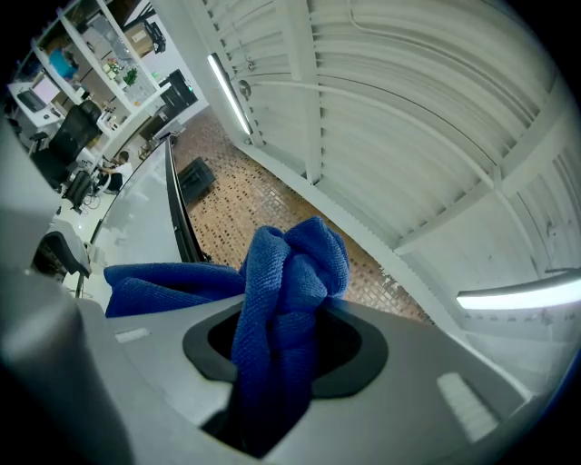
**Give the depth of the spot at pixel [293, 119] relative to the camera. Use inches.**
~54.5 in

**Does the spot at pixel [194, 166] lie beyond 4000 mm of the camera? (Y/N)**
N

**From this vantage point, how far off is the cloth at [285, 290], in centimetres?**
~8.3 cm

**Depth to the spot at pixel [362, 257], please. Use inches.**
~56.4 in

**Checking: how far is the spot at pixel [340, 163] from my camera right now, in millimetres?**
~1394 mm

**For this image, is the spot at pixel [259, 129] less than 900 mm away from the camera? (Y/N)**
N

